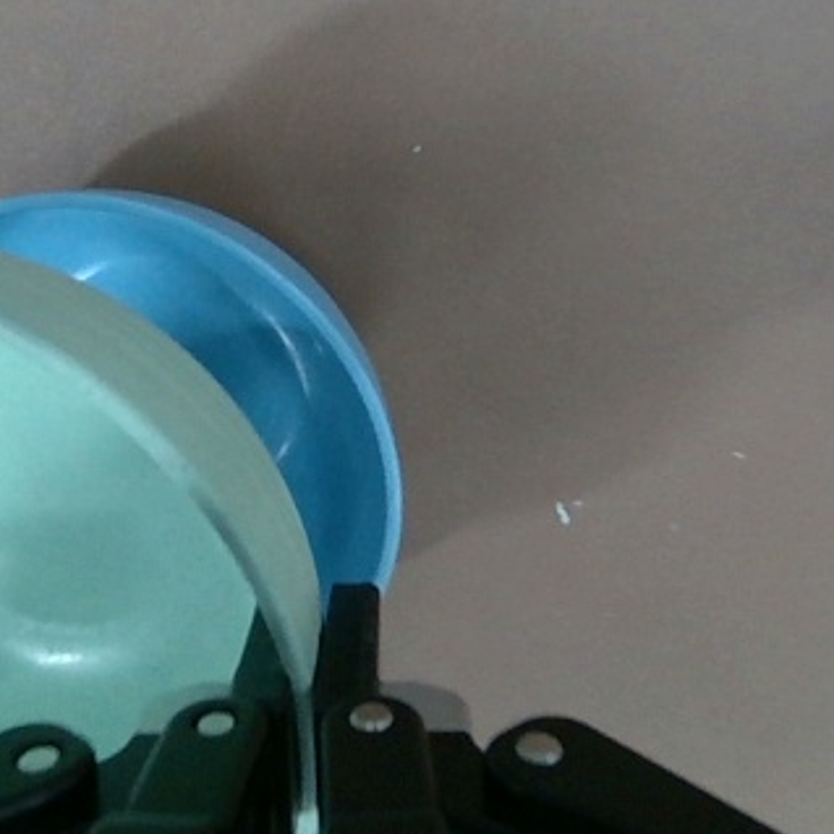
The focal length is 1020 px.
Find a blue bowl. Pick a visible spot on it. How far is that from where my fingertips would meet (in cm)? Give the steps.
Where the fingertips would meet: at (319, 639), depth ≈ 16.4 cm
Blue bowl: at (301, 359), depth ≈ 24.7 cm
Ahead = object depth − fingertip depth = 24.7 − 16.4 = 8.3 cm
Right of the fingertips ≈ -1.0 cm
Down from the fingertips ≈ -3.8 cm
Straight-line distance = √(ahead² + right² + down²) = √(8.3² + (-1.0)² + (-3.8)²) = 9.2 cm
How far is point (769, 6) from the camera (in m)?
0.227
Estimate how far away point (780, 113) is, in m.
0.235
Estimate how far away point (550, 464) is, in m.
0.272
